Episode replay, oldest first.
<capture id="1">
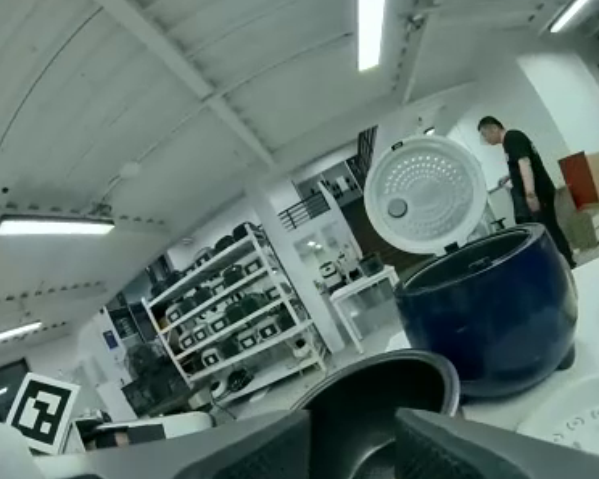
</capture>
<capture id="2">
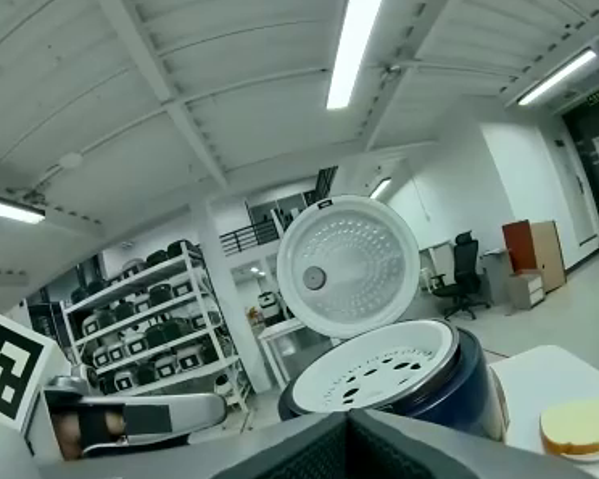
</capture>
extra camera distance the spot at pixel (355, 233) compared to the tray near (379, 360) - 0.12 m.
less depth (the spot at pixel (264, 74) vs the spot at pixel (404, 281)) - The spot at pixel (404, 281).
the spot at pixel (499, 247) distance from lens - 2.56 m.
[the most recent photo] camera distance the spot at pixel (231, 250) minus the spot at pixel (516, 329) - 3.79 m.
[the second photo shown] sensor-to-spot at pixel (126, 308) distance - 2.79 m.
